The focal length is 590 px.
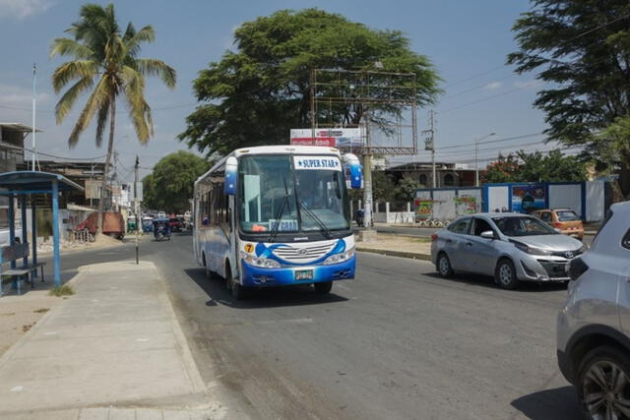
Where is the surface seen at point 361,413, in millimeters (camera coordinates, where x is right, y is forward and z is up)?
(407, 5145, -1773)

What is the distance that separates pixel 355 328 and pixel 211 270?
7409mm

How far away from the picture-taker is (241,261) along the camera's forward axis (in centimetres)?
1066

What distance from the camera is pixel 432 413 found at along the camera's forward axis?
5.07m

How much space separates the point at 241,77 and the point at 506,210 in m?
20.8

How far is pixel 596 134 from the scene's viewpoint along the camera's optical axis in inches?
1310

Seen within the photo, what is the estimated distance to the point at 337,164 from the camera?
11445 millimetres

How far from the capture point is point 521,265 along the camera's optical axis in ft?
37.6

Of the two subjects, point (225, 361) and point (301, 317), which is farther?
point (301, 317)

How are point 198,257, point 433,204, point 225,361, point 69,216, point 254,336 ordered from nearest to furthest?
point 225,361, point 254,336, point 198,257, point 69,216, point 433,204

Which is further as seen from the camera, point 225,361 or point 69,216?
point 69,216

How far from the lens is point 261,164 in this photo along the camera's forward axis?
36.2 feet

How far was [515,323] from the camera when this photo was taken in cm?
865

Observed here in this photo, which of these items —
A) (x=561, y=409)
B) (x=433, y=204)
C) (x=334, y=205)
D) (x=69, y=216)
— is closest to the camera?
(x=561, y=409)

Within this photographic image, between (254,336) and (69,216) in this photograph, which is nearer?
(254,336)

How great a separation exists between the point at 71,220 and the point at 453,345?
134 feet

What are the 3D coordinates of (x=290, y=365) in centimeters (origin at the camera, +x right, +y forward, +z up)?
(-28, 687, -181)

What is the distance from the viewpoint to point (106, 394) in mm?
5535

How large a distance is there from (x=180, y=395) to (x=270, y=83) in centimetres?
3569

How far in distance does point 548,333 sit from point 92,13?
3383cm

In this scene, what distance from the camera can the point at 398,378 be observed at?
614 centimetres

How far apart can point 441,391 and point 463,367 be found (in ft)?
2.93

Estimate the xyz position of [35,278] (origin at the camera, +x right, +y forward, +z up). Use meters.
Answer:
(-8.08, 17.12, -2.00)
